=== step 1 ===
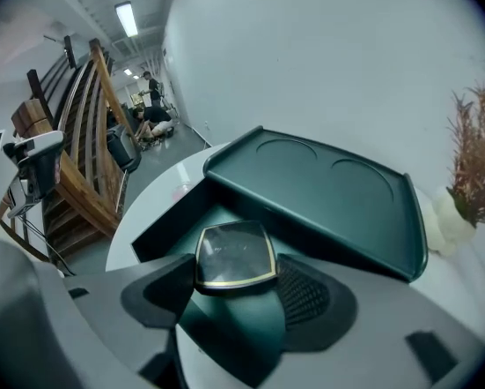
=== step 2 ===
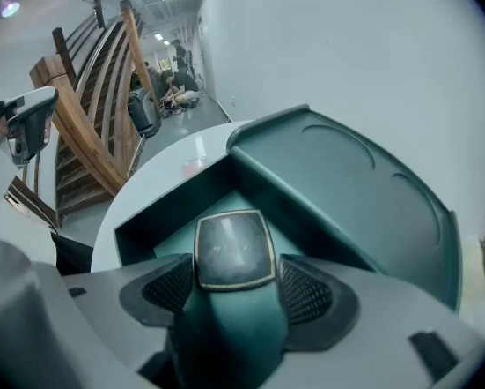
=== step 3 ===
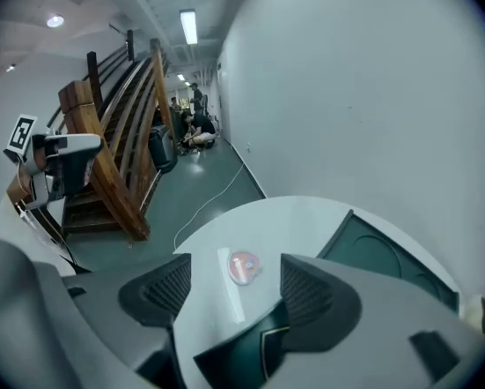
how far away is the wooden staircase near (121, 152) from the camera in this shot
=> 122.2 centimeters from the camera.
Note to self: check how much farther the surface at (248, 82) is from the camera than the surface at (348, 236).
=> 96.1 centimeters farther.
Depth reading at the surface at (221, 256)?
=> Maybe 20.5 centimeters.
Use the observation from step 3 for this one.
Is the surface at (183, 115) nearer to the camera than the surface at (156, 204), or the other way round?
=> That would be the surface at (156, 204).
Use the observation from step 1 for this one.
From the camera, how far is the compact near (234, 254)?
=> Maybe 9.7 centimeters.
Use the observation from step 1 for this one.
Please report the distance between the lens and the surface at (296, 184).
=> I'd say 12.8 centimeters.
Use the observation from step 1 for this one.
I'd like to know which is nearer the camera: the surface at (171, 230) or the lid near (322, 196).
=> Pretty sure it's the lid near (322, 196).
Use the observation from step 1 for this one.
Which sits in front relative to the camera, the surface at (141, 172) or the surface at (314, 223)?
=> The surface at (314, 223) is the nearer one.
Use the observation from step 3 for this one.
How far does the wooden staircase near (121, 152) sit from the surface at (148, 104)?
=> Close to 92.3 centimeters.
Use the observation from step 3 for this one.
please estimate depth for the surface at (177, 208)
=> Close to 134.5 centimeters.
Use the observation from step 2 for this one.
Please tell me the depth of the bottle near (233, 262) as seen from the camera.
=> Somewhere near 9.8 centimeters.
